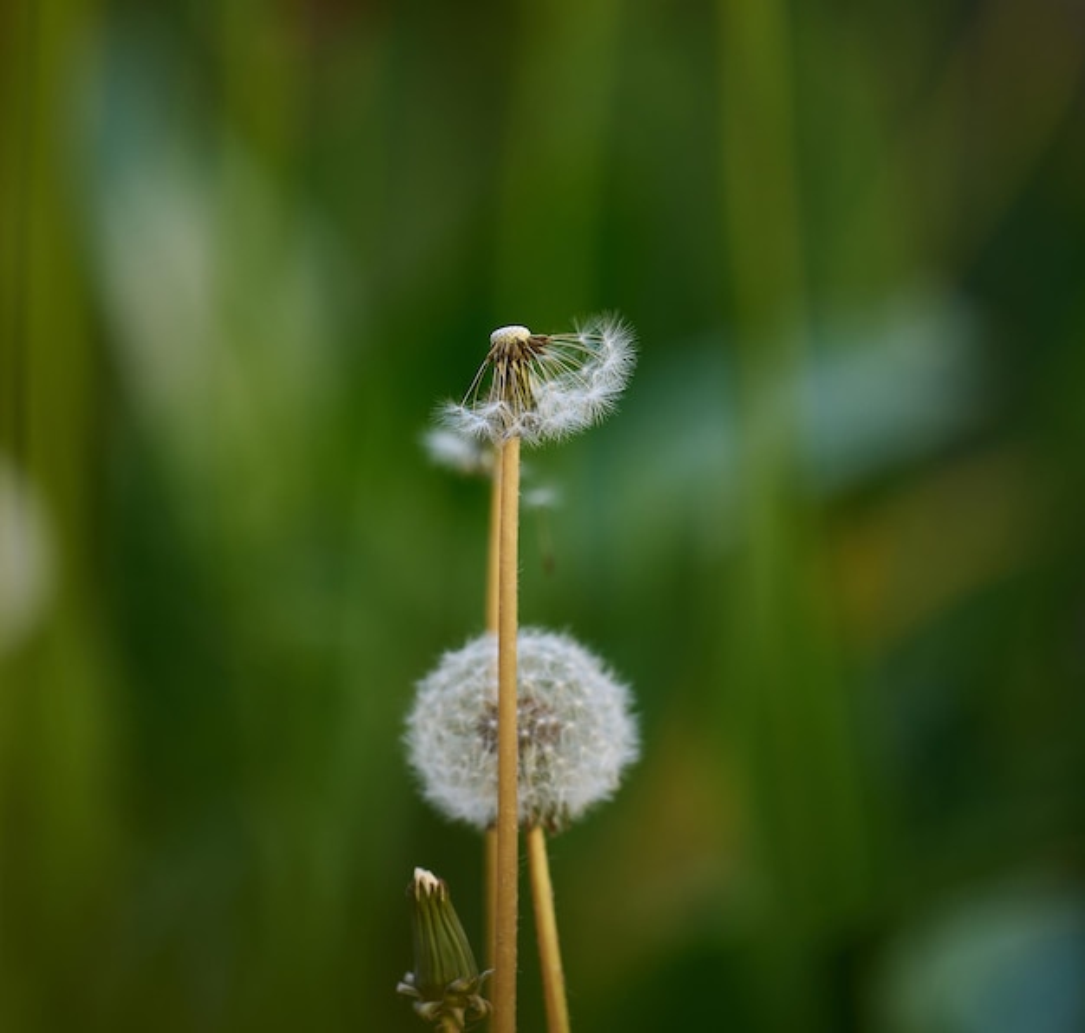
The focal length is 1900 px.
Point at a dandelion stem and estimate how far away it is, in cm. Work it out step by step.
Pixel: (493, 630)
Edge pixels: (489, 966), (496, 463)
Apparent size = √((496 - 489)² + (966 - 463)²) = 503 px
Physical size ≈ 9.9 cm
Distance from the camera = focal length × physical size / apparent size = 1900 × 9.9 / 503 = 37.4 cm
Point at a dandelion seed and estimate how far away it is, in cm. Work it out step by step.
Pixel: (548, 730)
Edge pixels: (408, 737), (635, 723)
Apparent size = √((635 - 408)² + (737 - 723)²) = 227 px
Physical size ≈ 4.3 cm
Distance from the camera = focal length × physical size / apparent size = 1900 × 4.3 / 227 = 36.0 cm
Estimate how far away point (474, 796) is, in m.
0.354
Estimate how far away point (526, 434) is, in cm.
29.2
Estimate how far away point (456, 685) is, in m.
0.359
